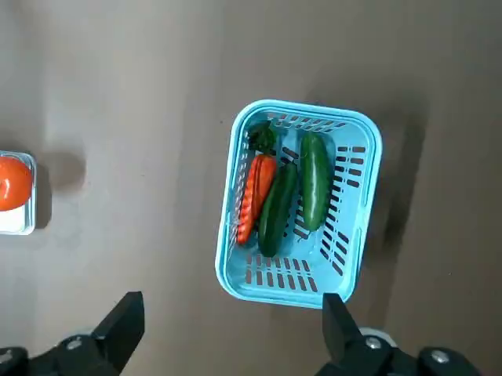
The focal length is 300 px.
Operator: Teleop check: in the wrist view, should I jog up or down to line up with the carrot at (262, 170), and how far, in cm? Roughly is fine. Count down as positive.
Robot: -4
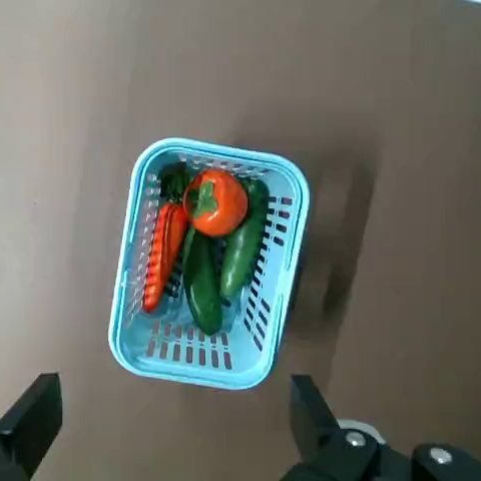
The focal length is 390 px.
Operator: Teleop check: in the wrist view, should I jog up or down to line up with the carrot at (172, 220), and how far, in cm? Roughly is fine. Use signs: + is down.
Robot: -4
